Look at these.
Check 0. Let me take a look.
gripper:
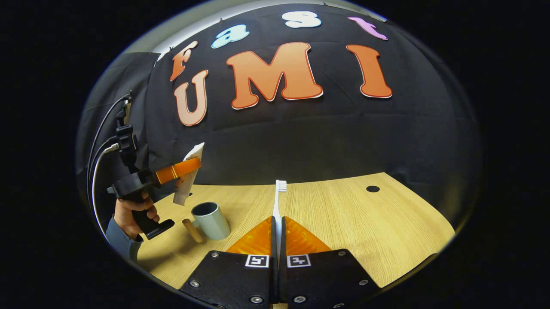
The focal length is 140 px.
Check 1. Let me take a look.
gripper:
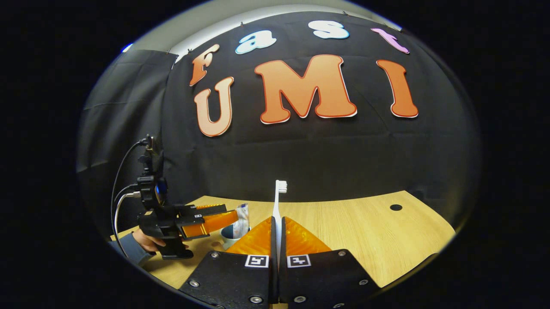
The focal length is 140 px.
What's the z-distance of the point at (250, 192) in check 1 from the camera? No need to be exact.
approx. 614 millimetres
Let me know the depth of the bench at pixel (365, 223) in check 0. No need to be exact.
approx. 244 millimetres
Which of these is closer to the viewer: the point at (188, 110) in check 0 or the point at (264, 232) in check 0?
the point at (264, 232) in check 0
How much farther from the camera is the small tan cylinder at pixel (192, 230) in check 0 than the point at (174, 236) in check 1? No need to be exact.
83 millimetres
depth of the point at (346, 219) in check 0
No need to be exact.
approx. 278 millimetres
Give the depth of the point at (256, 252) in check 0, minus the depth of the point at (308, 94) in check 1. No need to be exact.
-351 millimetres
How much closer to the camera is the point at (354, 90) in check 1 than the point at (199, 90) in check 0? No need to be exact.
146 millimetres
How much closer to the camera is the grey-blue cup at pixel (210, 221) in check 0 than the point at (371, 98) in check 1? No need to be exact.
108 millimetres
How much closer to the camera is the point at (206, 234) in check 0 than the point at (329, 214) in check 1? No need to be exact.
162 millimetres
